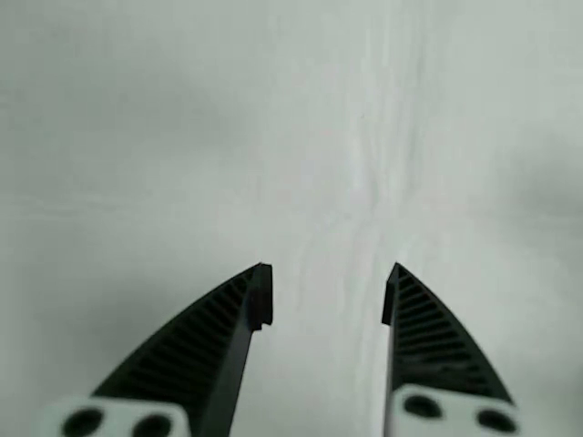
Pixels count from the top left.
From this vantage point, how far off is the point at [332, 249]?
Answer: Somewhere near 0.216 metres.
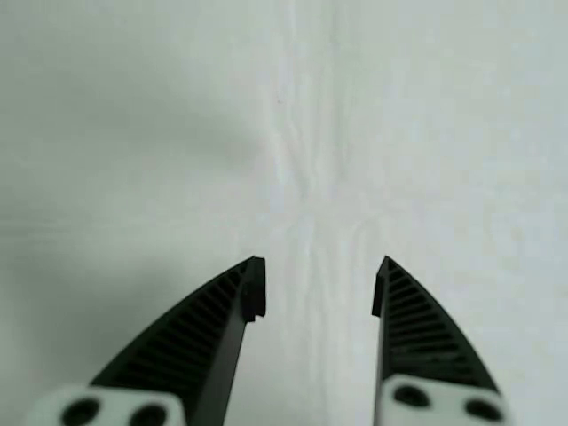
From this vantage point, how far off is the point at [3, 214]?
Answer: Somewhere near 0.191 metres.
